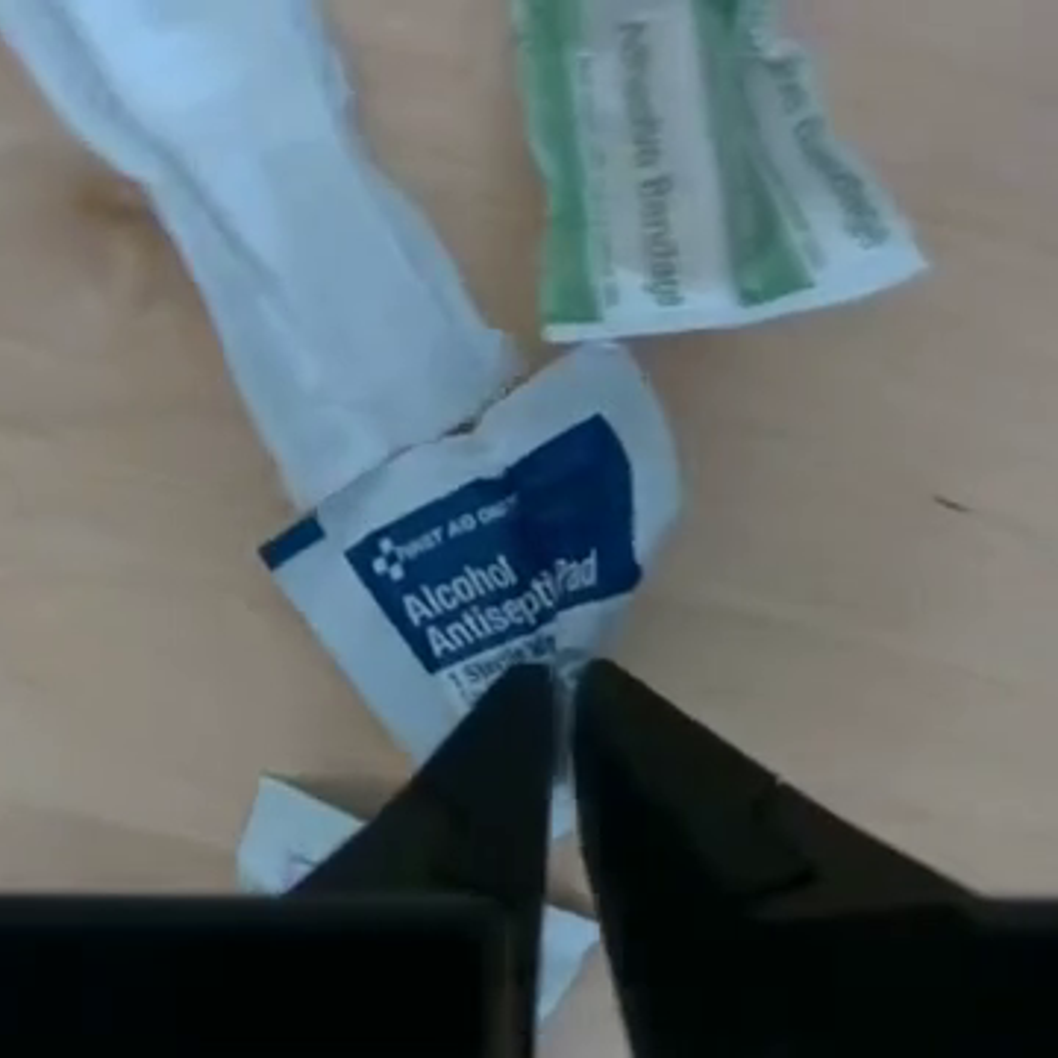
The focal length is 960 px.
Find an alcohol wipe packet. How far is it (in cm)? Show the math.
Pixel: (462, 571)
Opposite edges: (336, 656), (670, 454)
Apparent size = √((670 − 336)² + (656 − 454)²) = 390 px
True size ≈ 4.4 cm
Depth = focal length × true size / apparent size = 960 × 4.4 / 390 = 10.8 cm
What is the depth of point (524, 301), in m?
0.101
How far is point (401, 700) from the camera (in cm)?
11.0
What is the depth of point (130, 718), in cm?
11.6
